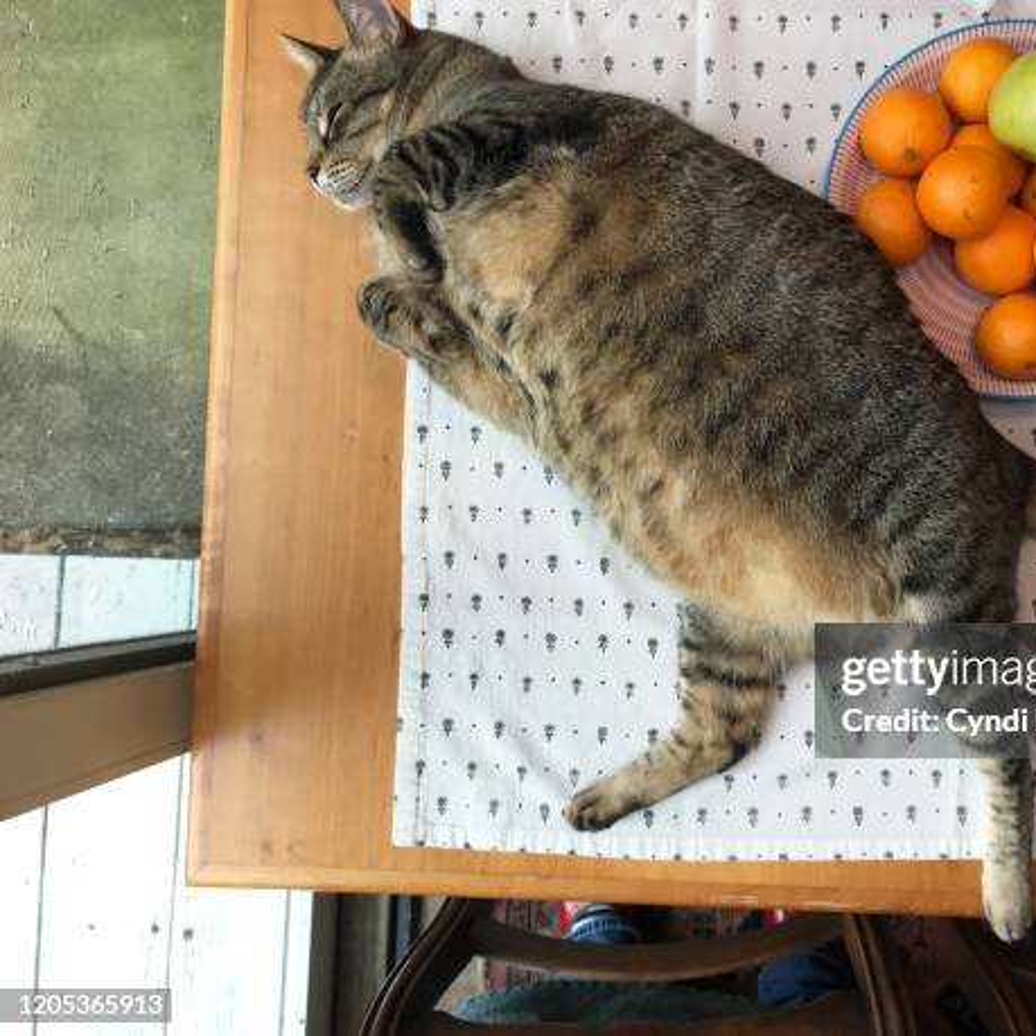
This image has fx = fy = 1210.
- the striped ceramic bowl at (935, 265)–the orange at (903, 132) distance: 93 mm
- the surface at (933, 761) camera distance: 840 mm
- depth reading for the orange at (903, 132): 800 mm
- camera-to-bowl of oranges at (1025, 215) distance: 802 mm
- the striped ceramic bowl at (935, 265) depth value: 839 mm
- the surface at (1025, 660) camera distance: 832 mm
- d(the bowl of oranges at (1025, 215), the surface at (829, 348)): 159 mm
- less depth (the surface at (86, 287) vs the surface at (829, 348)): the surface at (829, 348)
